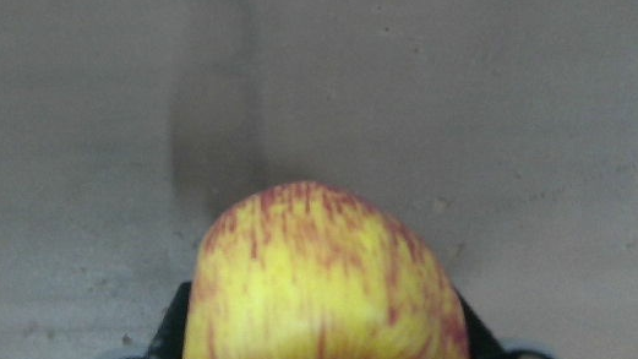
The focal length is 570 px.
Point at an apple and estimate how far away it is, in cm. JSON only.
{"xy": [319, 299], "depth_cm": 9.9}
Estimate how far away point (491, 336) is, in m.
0.121
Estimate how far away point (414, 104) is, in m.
0.155
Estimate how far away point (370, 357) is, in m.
0.096
